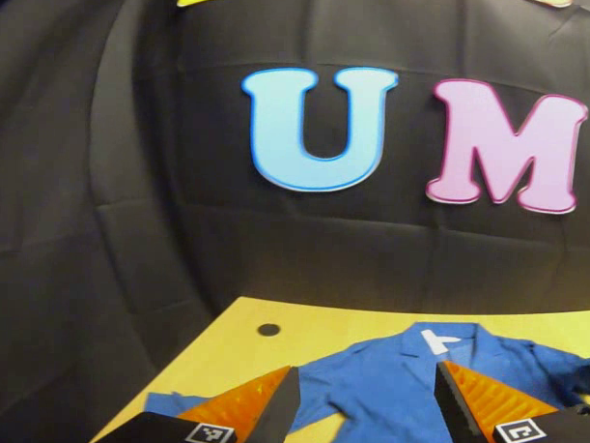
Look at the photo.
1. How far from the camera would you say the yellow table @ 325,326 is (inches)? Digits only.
26.5
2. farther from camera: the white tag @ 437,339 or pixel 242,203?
pixel 242,203
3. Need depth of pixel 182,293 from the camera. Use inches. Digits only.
36.0
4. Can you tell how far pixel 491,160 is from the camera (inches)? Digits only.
21.6
